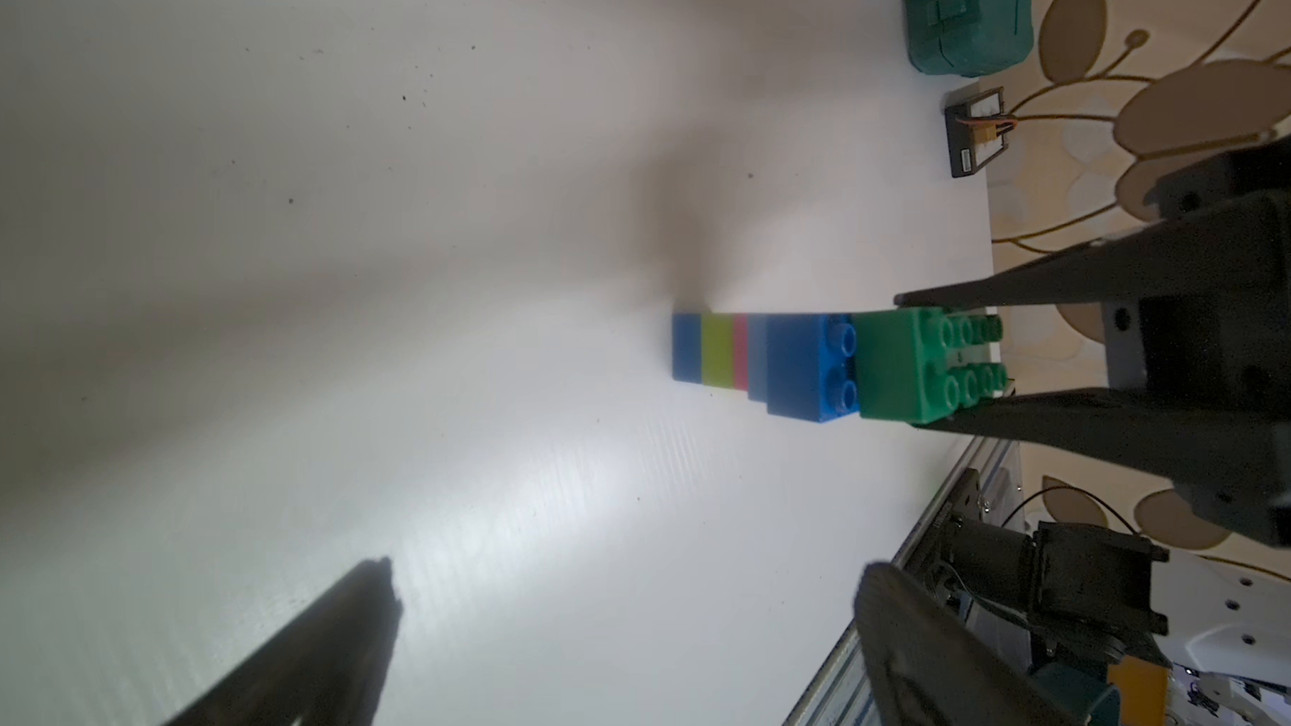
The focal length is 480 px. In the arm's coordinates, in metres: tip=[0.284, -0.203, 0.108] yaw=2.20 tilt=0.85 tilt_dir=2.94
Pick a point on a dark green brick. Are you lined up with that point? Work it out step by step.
Dark green brick: at (896, 364)
Where the gripper would land if lowered straight down: (455, 483)
Gap right in the image ≈ 0.099 m
Gap up in the image ≈ 0.039 m
Image right, in the arm's axes = (cos(yaw), sin(yaw)) = (cos(2.20), sin(2.20)) = (-0.589, 0.808)
Image up, in the arm's axes = (-sin(yaw), cos(yaw)) = (-0.808, -0.589)
Move = gap right × image right + gap up × image up = 0.099 × (-0.589, 0.808) + 0.039 × (-0.808, -0.589) = (-0.090, 0.057) m
Goal = tip + move = (0.284, -0.203) + (-0.090, 0.057) = (0.194, -0.146) m
Distance to move = √((-0.090)² + 0.057²) = 0.107 m
Lined up (within 0.02 m)? 0.107 ≥ 0.02, so no
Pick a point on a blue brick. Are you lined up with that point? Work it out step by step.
Blue brick: at (806, 364)
Where the gripper would land if lowered straight down: (455, 483)
Gap right in the image ≈ 0.089 m
Gap up in the image ≈ 0.039 m
Image right, in the arm's axes = (cos(yaw), sin(yaw)) = (cos(2.20), sin(2.20)) = (-0.589, 0.808)
Image up, in the arm's axes = (-sin(yaw), cos(yaw)) = (-0.808, -0.589)
Move = gap right × image right + gap up × image up = 0.089 × (-0.589, 0.808) + 0.039 × (-0.808, -0.589) = (-0.084, 0.049) m
Goal = tip + move = (0.284, -0.203) + (-0.084, 0.049) = (0.200, -0.154) m
Distance to move = √((-0.084)² + 0.049²) = 0.097 m
Lined up (within 0.02 m)? 0.097 ≥ 0.02, so no
